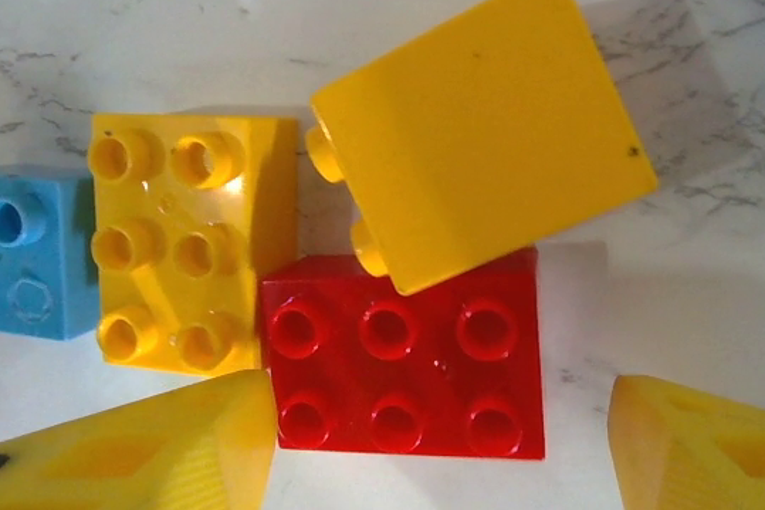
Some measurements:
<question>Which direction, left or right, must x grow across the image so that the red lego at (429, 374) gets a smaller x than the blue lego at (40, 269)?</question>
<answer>left</answer>
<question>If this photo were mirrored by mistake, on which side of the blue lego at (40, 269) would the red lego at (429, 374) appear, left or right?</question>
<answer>left</answer>
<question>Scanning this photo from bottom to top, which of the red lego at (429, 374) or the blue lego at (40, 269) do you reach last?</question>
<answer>the blue lego</answer>
